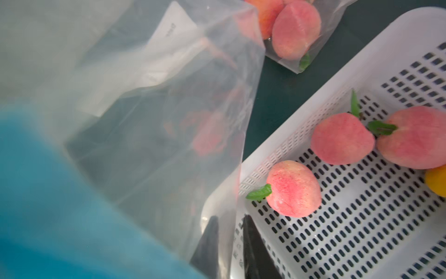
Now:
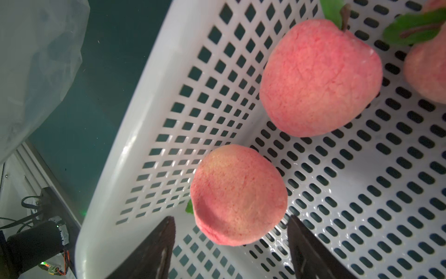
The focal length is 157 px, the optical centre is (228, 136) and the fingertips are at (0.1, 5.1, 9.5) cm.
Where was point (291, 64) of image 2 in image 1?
[340, 131]
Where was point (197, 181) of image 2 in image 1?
[282, 176]
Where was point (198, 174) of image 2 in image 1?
[280, 171]
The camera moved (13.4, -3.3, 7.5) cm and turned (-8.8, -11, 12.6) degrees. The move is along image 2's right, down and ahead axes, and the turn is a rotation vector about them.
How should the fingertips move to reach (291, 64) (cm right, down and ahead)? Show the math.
Match in image 1: (340, 131)
Lens distortion: small
With the camera's turn undone = (340, 131) rotated by (8.8, 11, -12.6) degrees = (390, 70)
Shift in x = 390 - 291 = 99 px
Pixels from centre = 390 - 228 = 162 px
Depth = (focal length * move right - pixels from centre * move ahead) / shift = (157 * 13.4 - 162 * 7.5) / 99 = (2103.8 - 1215) / 99 = 888.8 / 99 = 9.0 cm
Right of the camera ~ 3.6 cm
Down from the camera ~ -3.8 cm
Offset = (right, down, depth) - fingertips = (3.6, -3.8, 9.0) - (0.1, 5.1, 9.5) = (3.5, -8.9, -0.5) cm
If I closed now, would that point be between the fingertips? no
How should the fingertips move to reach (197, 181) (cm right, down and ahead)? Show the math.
Match in image 1: (282, 176)
Lens distortion: small
With the camera's turn undone = (282, 176) rotated by (8.8, 11, -12.6) degrees = (322, 137)
Shift in x = 322 - 197 = 125 px
Pixels from centre = 322 - 228 = 94 px
Depth = (focal length * move right - pixels from centre * move ahead) / shift = (157 * 13.4 - 94 * 7.5) / 125 = (2103.8 - 705) / 125 = 1398.8 / 125 = 11.2 cm
Right of the camera ~ -2.2 cm
Down from the camera ~ 3.0 cm
Offset = (right, down, depth) - fingertips = (-2.2, 3.0, 11.2) - (0.1, 5.1, 9.5) = (-2.3, -2.1, 1.7) cm
If I closed now, would that point be between the fingertips? no
